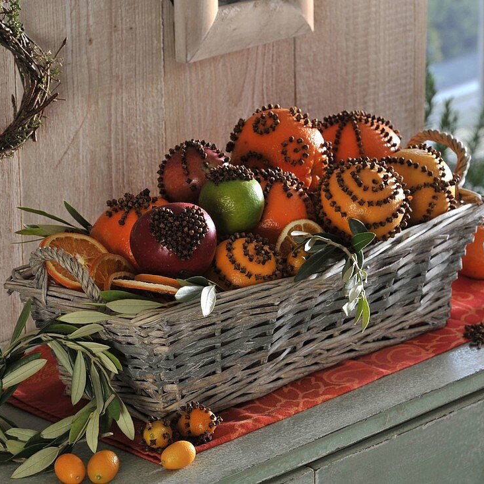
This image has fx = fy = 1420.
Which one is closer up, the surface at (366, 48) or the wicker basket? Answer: Comparing the surface at (366, 48) with the wicker basket, the nearer to the camera is the wicker basket.
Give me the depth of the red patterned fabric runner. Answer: The camera is separated from the red patterned fabric runner by 116 cm.
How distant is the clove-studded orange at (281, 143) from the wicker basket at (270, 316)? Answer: The distance separating the wicker basket at (270, 316) and the clove-studded orange at (281, 143) is roughly 17 cm.
